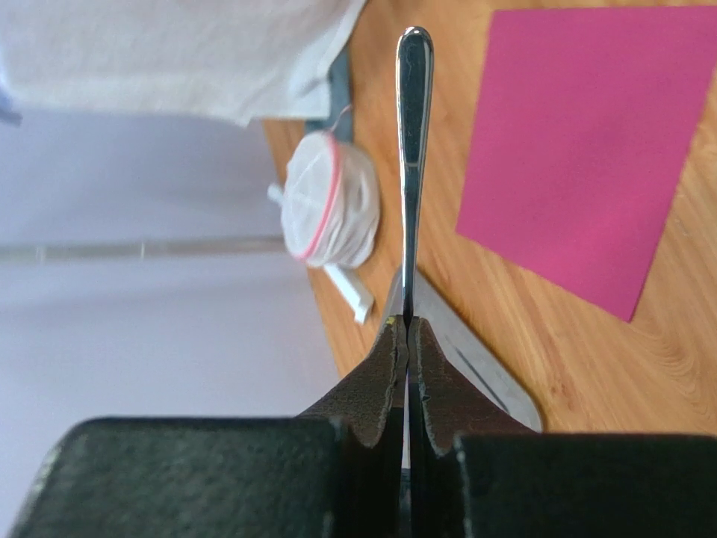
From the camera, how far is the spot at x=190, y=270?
around 783mm
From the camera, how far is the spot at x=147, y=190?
around 848mm
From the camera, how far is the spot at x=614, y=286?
around 330mm
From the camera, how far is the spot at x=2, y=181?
around 782mm
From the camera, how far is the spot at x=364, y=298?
around 649mm
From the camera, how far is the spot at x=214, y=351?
around 752mm
